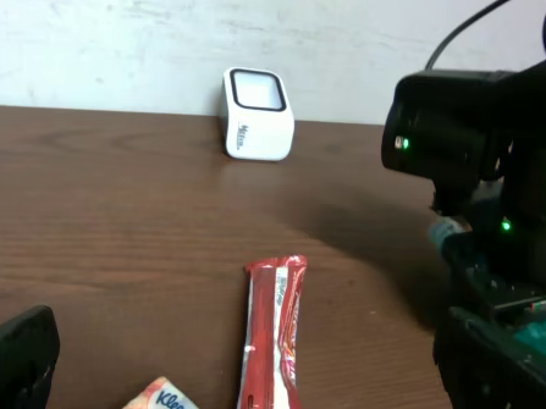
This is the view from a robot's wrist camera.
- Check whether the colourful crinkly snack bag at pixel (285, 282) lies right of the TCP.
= Yep.
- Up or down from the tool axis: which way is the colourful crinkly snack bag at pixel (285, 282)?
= down
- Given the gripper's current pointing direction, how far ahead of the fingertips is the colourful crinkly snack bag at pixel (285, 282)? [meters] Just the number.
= 0.182
